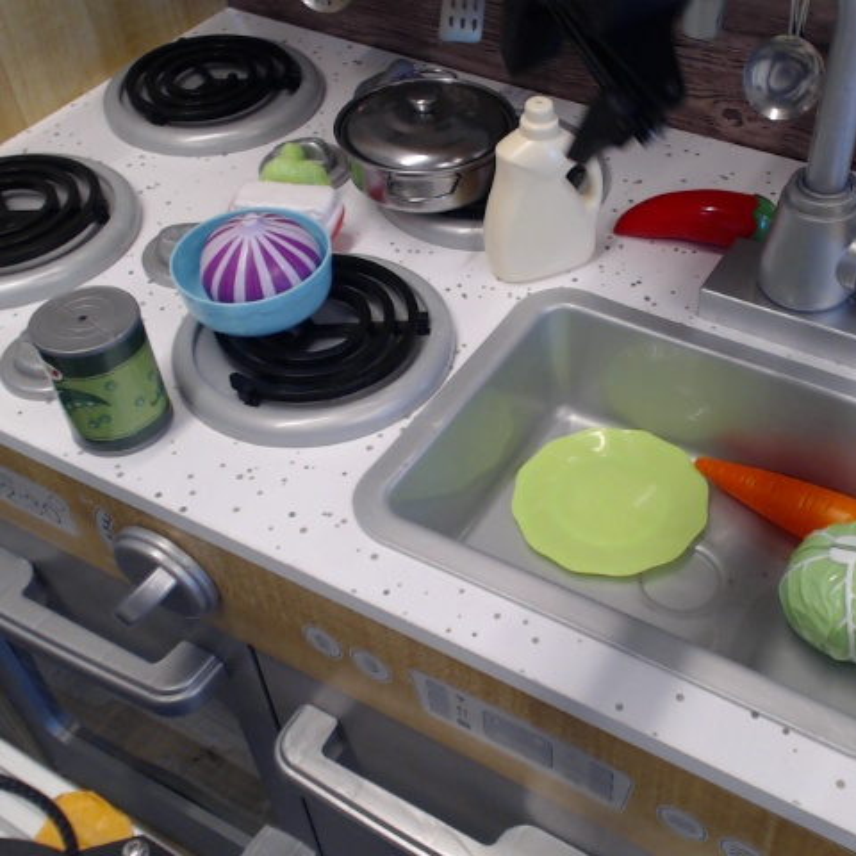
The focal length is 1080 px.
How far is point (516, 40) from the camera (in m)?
0.459
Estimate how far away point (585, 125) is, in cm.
43.8
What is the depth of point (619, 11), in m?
0.396
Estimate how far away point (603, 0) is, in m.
0.394
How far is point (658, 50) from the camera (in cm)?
40.9
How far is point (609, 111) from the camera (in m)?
0.419
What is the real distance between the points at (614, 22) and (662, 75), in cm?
2.6
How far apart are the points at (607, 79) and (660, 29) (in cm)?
2.8
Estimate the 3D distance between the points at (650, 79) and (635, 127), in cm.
2.5
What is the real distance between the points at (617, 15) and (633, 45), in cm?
1.3
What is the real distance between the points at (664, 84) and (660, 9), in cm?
3.3
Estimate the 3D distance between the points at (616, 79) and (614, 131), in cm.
2.0
